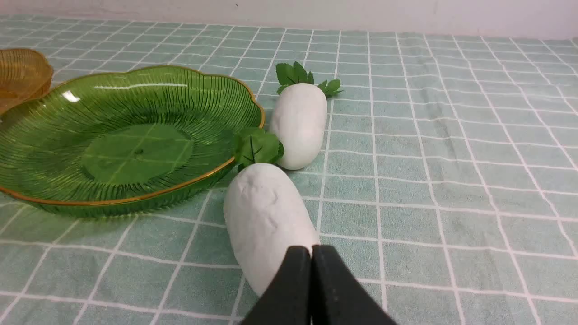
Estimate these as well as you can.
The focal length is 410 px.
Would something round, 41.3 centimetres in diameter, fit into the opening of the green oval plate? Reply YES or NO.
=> NO.
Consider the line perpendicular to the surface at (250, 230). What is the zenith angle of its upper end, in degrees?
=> 41
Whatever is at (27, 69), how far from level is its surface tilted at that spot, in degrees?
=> 43
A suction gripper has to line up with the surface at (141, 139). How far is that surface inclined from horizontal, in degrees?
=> 1
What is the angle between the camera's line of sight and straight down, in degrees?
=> 55
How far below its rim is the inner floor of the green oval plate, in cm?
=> 3.6
